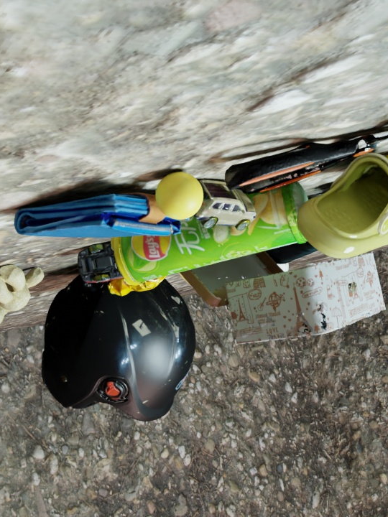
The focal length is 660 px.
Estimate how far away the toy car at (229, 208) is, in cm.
64.0
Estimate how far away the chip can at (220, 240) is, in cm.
73.2
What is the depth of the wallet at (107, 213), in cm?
59.3
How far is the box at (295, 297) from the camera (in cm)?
83.8
